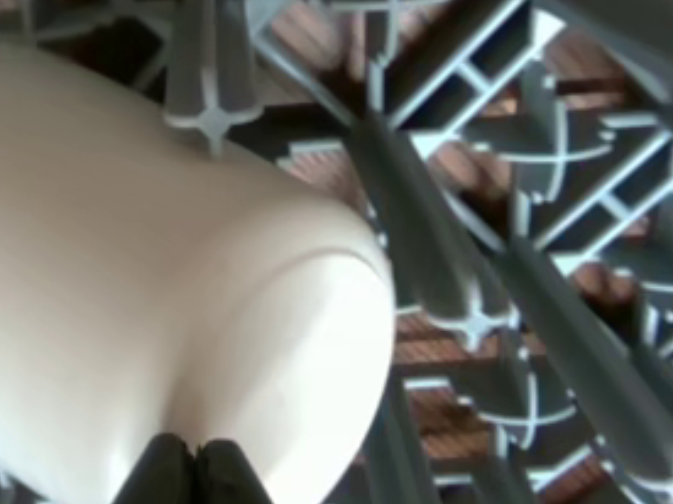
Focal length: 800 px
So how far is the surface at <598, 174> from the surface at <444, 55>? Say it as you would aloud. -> Five centimetres.
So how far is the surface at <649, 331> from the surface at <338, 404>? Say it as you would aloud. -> Thirteen centimetres.
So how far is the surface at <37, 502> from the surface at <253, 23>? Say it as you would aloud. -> Sixteen centimetres.
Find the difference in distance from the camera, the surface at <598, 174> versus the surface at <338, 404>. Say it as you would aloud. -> Eight centimetres.
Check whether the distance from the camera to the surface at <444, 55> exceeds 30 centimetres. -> Nope.
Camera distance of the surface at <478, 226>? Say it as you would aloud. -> Twenty-two centimetres.
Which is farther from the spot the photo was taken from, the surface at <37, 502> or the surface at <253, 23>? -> The surface at <37, 502>.
